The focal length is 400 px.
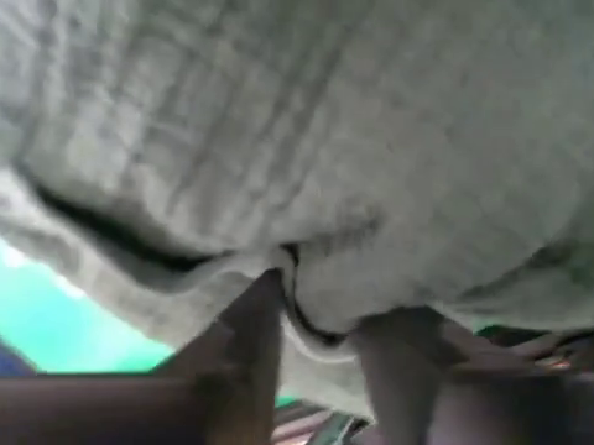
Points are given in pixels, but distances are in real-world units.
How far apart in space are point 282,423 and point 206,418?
253mm

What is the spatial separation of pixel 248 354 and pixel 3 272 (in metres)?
0.283

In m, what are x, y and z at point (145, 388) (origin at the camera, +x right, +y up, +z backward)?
(-0.013, -0.014, -0.034)

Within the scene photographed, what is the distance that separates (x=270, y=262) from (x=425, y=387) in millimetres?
48

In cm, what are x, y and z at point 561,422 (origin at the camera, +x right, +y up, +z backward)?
(2.5, -1.9, -4.0)

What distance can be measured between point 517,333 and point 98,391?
20.9cm

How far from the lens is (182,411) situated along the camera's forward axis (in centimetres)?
3.5

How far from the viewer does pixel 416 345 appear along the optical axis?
0.070 m

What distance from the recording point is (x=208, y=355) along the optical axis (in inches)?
2.37

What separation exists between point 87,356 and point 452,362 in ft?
1.012

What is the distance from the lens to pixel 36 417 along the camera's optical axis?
0.034 m

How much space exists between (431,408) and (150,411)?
0.048m

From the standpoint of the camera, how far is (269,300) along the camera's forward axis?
84 millimetres

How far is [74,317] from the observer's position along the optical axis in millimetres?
275

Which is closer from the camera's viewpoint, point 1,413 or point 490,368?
point 1,413

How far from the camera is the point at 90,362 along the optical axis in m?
0.298

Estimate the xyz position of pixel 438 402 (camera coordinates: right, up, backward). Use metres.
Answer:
(0.022, -0.028, -0.063)

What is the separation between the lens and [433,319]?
7.4 centimetres

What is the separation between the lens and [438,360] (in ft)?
0.206
